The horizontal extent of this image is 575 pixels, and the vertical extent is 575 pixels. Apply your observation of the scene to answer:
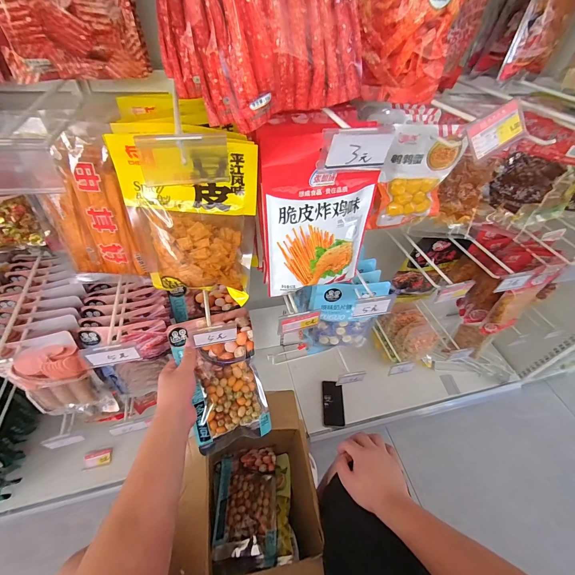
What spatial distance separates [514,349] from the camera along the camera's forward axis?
1173mm

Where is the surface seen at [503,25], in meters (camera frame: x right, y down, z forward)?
(0.363, -0.440, 0.497)

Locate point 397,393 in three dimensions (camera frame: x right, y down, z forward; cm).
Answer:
(43.6, 41.9, 117.2)

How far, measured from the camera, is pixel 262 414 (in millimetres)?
591

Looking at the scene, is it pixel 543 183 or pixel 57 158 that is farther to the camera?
pixel 543 183

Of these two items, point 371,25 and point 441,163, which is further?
point 441,163

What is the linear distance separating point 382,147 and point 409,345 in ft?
2.797

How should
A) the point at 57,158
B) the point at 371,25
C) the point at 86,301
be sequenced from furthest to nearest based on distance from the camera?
the point at 86,301 → the point at 57,158 → the point at 371,25

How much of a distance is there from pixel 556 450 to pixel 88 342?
1.644 metres

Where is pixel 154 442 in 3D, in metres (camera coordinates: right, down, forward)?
(-0.183, 0.213, 0.407)

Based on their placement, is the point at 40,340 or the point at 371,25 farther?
the point at 40,340

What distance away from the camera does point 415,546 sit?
427 millimetres

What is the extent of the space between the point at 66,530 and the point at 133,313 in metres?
0.835

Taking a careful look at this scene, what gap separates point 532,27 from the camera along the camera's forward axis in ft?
1.561

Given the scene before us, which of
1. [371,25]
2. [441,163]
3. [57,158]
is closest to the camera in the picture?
[371,25]

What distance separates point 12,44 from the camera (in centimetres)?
35.8

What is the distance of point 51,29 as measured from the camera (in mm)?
356

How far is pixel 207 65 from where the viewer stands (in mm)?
292

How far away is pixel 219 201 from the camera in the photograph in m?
0.386

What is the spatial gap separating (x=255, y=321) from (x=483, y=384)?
3.063 feet

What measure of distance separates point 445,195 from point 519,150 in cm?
15.4

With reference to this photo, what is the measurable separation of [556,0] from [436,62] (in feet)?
1.033

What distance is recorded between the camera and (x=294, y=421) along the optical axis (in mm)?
711
